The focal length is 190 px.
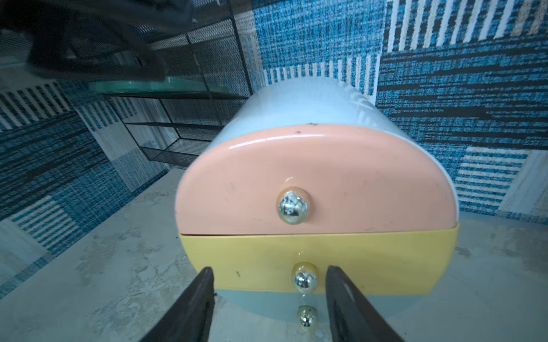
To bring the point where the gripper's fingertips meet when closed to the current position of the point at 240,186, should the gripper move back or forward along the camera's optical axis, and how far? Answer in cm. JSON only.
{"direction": "forward", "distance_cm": 4.0}

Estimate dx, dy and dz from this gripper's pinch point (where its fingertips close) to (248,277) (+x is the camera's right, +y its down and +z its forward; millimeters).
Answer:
(-22, 47, 91)

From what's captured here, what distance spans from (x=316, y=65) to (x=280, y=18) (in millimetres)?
97

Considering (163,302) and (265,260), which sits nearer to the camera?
(265,260)

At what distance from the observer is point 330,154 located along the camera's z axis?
116mm

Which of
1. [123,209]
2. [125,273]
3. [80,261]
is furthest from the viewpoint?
[123,209]

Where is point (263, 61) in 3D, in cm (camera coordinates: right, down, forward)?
(-1.6, -20.6, 39.5)

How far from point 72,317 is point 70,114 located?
1.367ft

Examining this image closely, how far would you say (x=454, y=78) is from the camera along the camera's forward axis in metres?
0.28

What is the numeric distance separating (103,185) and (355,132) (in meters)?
0.68

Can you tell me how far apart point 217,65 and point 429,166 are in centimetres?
44.3

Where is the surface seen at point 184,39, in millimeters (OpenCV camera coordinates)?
(-196, -275, 437)

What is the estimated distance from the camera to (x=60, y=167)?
0.46m

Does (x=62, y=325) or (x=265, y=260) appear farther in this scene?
(x=62, y=325)

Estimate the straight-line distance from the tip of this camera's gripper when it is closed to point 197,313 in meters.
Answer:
0.04

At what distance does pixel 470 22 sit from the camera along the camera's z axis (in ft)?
0.82

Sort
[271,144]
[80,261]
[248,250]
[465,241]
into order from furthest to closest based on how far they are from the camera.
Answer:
[80,261], [465,241], [248,250], [271,144]

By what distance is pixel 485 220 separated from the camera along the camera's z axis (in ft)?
1.06

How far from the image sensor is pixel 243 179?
0.435 ft

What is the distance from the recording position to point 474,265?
0.27 metres

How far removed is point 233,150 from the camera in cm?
12.5

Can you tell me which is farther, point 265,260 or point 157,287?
point 157,287

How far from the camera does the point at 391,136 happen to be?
111 millimetres

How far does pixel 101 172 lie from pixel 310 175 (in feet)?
2.13

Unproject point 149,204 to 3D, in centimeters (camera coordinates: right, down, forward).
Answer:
(-33.1, 8.9, 52.5)

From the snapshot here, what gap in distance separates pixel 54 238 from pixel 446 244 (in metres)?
0.74

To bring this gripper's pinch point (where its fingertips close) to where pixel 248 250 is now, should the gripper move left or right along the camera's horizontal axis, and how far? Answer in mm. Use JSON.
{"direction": "left", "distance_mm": 20}
